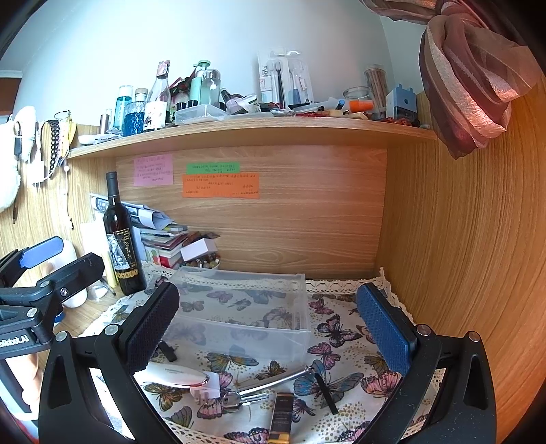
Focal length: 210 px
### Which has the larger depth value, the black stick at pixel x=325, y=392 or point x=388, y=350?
Looks like the black stick at pixel x=325, y=392.

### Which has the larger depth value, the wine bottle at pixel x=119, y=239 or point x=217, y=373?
Looks like the wine bottle at pixel x=119, y=239.

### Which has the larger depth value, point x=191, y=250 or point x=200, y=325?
Looks like point x=191, y=250.

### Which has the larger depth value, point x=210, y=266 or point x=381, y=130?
Looks like point x=210, y=266.

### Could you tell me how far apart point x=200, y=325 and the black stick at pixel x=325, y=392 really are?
Around 19.5 centimetres.

